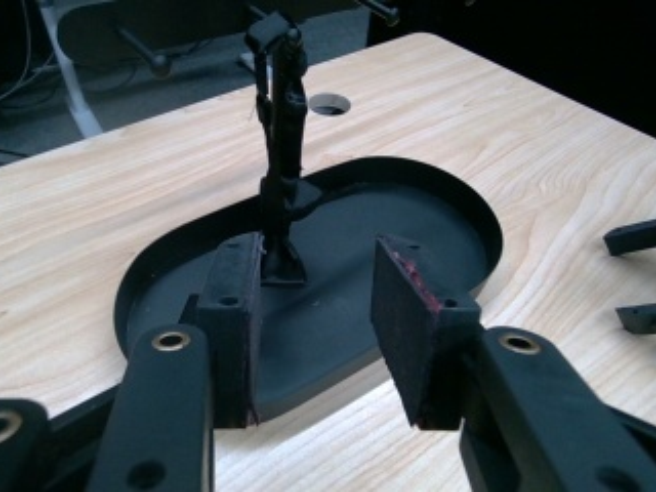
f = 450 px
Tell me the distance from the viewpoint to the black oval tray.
307 mm.
